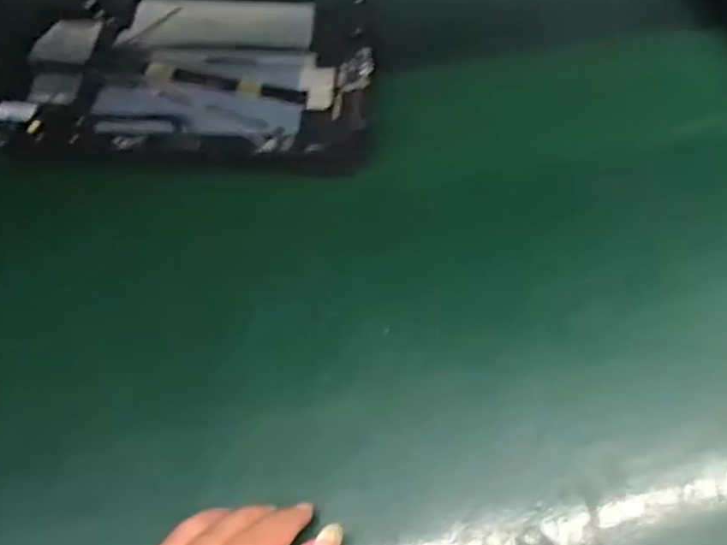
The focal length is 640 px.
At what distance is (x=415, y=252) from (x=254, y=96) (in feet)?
0.51

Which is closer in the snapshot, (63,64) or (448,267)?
(448,267)

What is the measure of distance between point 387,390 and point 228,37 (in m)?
0.28

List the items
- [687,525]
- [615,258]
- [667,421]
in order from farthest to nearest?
1. [615,258]
2. [667,421]
3. [687,525]

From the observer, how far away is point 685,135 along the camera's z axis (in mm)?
464

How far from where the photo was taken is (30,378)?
0.39m

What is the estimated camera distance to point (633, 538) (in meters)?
0.31

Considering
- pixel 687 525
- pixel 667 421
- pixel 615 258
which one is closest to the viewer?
pixel 687 525

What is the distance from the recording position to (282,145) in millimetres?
430

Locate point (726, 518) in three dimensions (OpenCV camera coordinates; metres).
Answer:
(0.191, 0.130, 0.316)

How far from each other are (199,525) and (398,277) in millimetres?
178

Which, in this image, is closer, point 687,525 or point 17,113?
point 687,525

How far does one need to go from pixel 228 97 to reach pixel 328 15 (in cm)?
10.4

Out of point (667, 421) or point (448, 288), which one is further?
point (448, 288)

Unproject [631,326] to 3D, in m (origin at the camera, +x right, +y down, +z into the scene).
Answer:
(0.167, 0.034, 0.378)

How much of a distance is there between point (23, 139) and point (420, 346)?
0.29 metres

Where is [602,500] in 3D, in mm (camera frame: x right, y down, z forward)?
(127, 121, 328)

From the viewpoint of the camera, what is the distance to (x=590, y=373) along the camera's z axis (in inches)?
14.61

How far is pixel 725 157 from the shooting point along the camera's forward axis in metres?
0.44

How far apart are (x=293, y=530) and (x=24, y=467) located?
0.15 meters

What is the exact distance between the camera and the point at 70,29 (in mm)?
503

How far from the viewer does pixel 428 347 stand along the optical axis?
39.3 centimetres

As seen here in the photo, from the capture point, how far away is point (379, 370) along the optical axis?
0.39m
